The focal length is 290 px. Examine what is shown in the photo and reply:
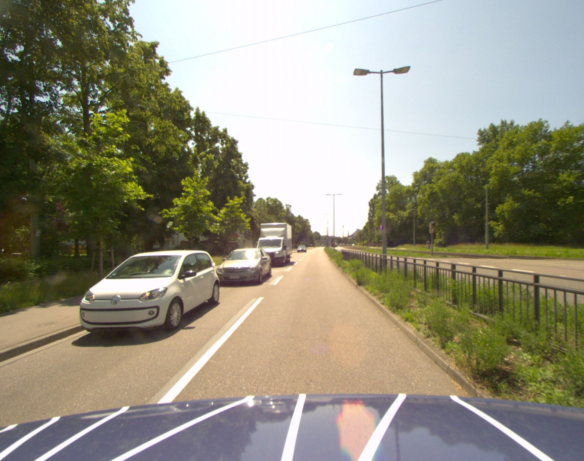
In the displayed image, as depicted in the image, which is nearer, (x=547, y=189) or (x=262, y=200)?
(x=547, y=189)

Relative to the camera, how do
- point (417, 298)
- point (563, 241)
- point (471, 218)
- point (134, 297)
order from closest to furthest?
point (134, 297)
point (417, 298)
point (563, 241)
point (471, 218)

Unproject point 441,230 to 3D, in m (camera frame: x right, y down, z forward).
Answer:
(35.08, 0.24, 67.64)

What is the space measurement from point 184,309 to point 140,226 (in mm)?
19677

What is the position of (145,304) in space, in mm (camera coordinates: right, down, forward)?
(-2562, 1316, 5212)

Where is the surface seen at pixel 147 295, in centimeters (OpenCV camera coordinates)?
(-253, 115, 524)

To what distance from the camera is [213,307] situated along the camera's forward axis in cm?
768

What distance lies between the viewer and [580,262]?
1948cm

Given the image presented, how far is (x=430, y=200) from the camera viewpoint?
220ft

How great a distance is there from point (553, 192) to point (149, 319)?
66.2m

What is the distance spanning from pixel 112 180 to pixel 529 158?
215ft

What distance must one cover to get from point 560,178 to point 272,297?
2348 inches

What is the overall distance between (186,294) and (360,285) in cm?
579

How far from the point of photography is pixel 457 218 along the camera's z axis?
60.0m

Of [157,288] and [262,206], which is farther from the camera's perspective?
[262,206]

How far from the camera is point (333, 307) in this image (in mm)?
7543

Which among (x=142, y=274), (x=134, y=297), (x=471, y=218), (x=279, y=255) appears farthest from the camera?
(x=471, y=218)

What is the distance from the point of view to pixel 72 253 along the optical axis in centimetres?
1655

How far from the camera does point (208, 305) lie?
7.55 metres

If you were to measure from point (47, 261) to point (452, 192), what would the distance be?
224 feet

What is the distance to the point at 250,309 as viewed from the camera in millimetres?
7632

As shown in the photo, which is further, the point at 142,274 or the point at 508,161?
the point at 508,161

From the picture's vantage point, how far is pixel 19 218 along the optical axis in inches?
479
